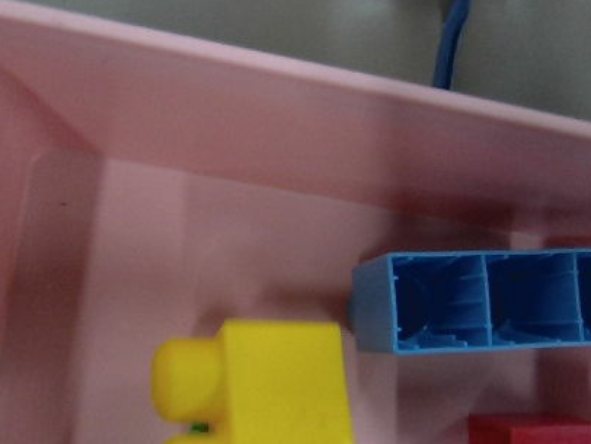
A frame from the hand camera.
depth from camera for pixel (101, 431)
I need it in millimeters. ~242 mm
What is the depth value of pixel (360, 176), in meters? ~0.239 m
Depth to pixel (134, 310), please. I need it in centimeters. ~24.9 cm
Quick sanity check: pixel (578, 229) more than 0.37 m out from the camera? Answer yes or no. no
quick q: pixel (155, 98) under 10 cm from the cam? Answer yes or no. no
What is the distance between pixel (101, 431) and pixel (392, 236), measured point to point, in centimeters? ~13.6 cm
